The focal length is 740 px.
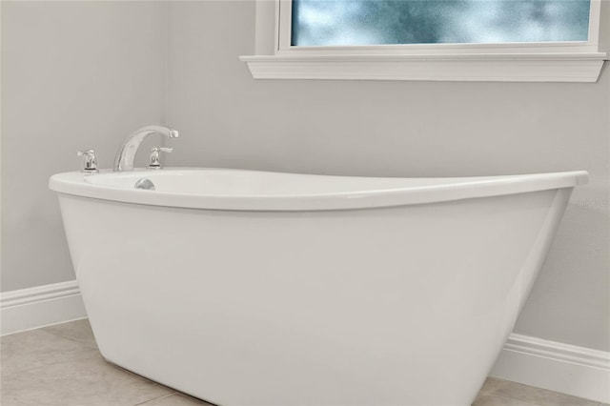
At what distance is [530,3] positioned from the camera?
2.18 metres

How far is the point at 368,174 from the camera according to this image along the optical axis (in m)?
2.40

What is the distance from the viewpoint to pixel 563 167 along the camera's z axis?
2.05 metres

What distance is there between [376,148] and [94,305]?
99 cm

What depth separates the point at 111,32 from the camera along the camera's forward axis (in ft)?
8.75

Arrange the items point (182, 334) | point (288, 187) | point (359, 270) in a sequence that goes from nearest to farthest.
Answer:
point (359, 270)
point (182, 334)
point (288, 187)

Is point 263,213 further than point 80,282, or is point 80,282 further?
point 80,282

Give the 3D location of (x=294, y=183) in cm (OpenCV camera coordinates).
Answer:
(-3, -6, 234)

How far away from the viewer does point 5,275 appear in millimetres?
2406

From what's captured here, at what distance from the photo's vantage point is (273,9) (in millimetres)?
2641

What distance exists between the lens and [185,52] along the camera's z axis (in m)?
2.85

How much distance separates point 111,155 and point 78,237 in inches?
29.2

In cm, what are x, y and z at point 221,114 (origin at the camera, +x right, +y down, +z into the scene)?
(-31, -33, 275)

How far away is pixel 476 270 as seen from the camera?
5.16 ft

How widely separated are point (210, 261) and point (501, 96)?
1.00 meters

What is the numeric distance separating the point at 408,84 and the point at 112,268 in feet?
3.44

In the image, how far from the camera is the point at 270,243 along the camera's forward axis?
5.26 feet

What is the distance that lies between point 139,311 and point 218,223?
0.43 meters

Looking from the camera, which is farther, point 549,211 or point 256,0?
point 256,0

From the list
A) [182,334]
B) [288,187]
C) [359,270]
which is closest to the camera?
[359,270]

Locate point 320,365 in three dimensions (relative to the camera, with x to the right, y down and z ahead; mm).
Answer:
(35, 363, 1658)

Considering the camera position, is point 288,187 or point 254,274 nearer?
point 254,274

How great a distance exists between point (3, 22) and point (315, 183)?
3.60 feet
